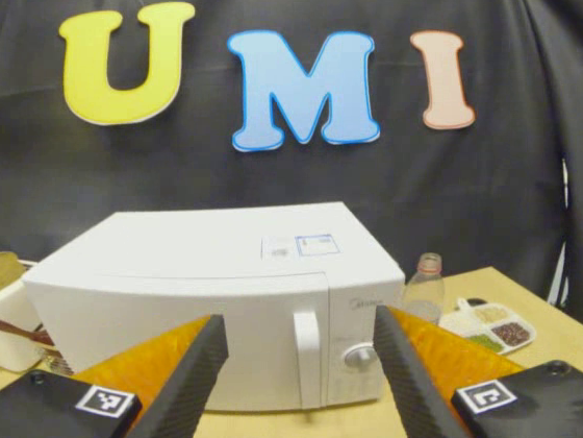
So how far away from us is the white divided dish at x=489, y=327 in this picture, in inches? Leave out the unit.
22.0

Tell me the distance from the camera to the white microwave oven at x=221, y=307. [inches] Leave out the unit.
13.6

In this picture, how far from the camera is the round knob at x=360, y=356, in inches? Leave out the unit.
14.8

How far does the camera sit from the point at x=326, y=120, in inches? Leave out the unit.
32.4

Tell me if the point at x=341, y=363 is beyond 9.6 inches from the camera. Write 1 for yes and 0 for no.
1

